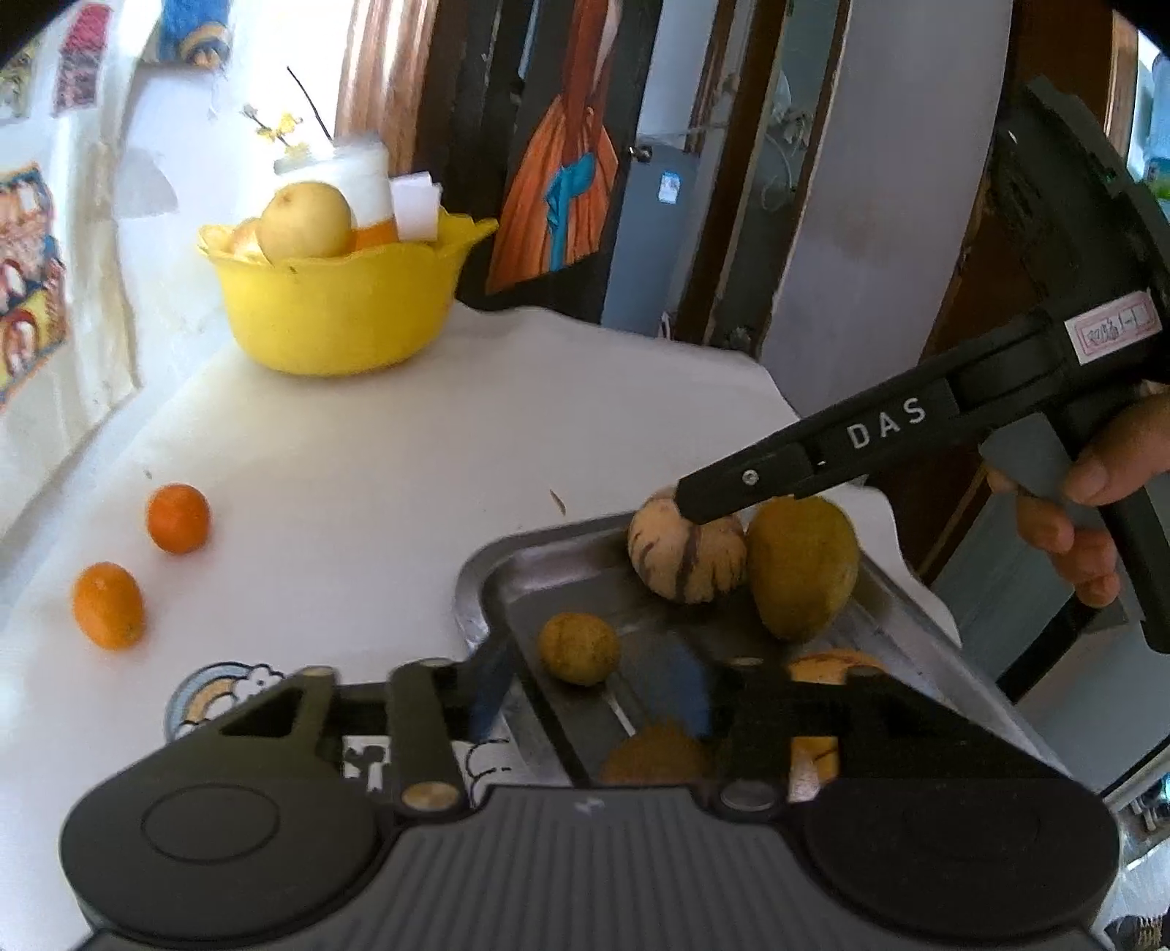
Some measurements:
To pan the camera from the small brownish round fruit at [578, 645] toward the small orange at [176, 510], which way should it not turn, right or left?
Right

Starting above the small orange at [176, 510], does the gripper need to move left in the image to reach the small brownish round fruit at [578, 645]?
No

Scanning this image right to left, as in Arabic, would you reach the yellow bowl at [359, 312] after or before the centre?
After

